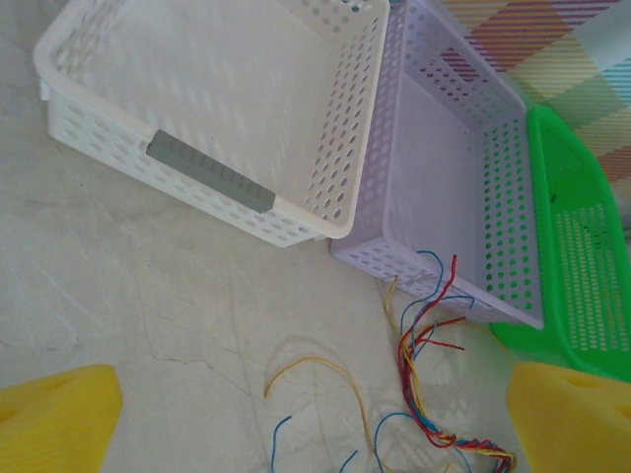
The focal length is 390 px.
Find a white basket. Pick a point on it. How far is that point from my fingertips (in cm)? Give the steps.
Where the fingertips would meet: at (313, 384), depth ~ 9.3 cm
White basket: at (263, 84), depth ~ 37.4 cm
Ahead = object depth - fingertip depth = 37.4 - 9.3 = 28.1 cm
Right of the fingertips ~ -4.5 cm
Down from the fingertips ~ -18.4 cm
Straight-line distance = sqrt(ahead**2 + right**2 + down**2) = sqrt(28.1**2 + (-4.5)**2 + (-18.4)**2) = 33.9 cm
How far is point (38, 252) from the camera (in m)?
0.234
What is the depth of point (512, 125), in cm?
55.3
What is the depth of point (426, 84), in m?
0.543
